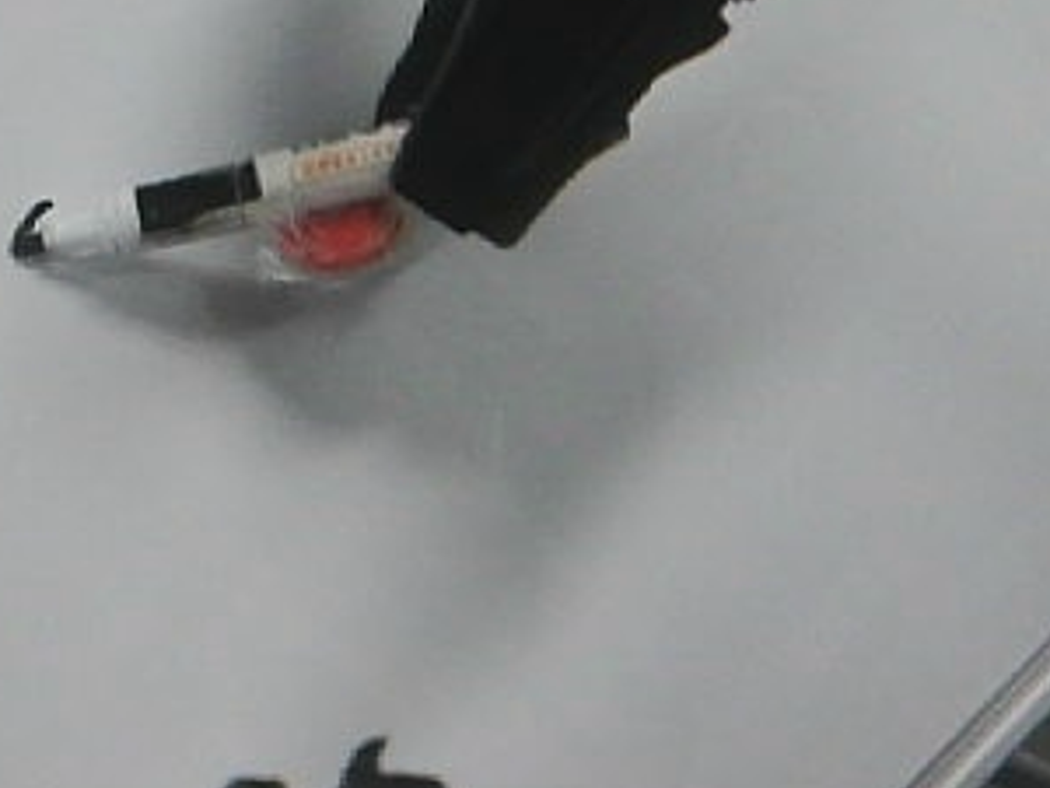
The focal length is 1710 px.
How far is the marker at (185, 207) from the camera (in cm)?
39.3
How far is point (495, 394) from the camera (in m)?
0.45
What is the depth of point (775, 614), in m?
0.49
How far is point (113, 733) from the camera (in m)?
0.40
